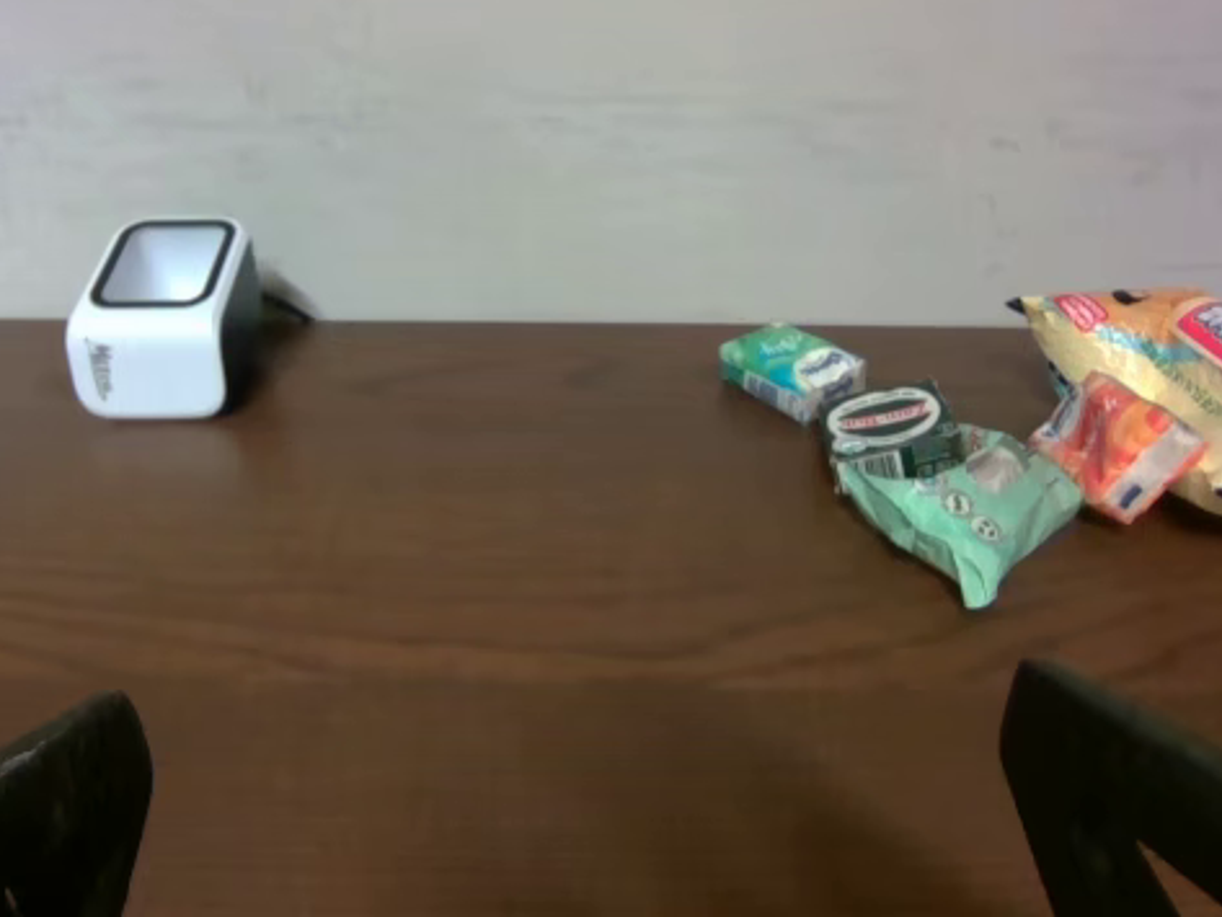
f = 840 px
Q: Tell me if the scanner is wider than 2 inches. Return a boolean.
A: True
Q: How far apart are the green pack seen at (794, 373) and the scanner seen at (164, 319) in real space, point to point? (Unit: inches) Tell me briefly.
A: ~14.2 inches
